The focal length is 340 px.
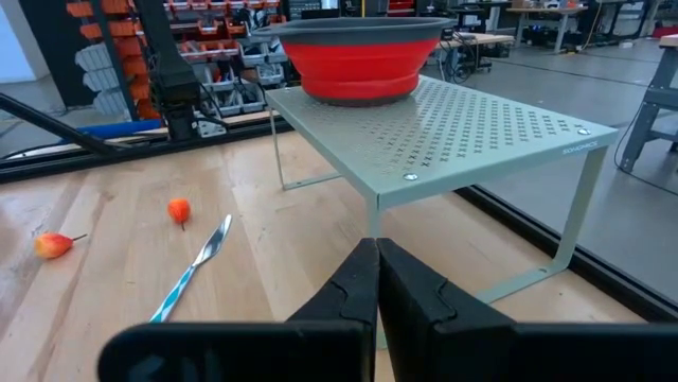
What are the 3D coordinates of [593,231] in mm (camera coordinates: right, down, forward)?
(1319, 207, 1760)

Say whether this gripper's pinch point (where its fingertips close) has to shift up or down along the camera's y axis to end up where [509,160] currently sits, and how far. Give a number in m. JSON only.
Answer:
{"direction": "up", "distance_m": 0.041}

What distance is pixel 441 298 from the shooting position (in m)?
0.065

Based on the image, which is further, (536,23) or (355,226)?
(536,23)

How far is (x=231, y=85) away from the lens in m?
2.251

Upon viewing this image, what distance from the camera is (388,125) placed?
1.056ft

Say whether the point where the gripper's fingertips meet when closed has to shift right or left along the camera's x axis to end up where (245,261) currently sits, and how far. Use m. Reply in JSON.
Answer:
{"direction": "left", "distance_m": 0.121}

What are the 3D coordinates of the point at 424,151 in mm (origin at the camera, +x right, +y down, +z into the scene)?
(65, -32, 266)

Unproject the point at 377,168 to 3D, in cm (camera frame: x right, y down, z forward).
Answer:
(2.6, -1.7, 24.3)

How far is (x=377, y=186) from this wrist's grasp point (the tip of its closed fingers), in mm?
113

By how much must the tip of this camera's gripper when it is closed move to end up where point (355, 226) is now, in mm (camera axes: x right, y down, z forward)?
(8, 26, 335)

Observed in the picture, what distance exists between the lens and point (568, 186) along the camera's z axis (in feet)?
7.113

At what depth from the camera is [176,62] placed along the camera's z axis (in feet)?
2.067

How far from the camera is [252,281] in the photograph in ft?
1.198

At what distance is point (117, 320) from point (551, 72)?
5.659 metres

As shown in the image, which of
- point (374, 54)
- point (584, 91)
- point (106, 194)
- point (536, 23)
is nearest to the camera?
point (374, 54)

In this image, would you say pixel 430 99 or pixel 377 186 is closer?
pixel 377 186

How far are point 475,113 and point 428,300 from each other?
32.0cm

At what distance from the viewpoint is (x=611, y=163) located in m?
2.420

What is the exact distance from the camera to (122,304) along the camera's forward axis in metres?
0.343

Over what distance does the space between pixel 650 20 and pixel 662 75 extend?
5.428 meters

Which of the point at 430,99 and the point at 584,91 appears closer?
the point at 430,99

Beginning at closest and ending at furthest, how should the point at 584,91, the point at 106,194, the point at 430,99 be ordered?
1. the point at 430,99
2. the point at 106,194
3. the point at 584,91

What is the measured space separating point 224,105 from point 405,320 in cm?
244.1

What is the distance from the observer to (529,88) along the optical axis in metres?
4.007

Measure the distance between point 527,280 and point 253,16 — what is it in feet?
7.393

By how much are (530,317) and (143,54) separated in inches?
105.15
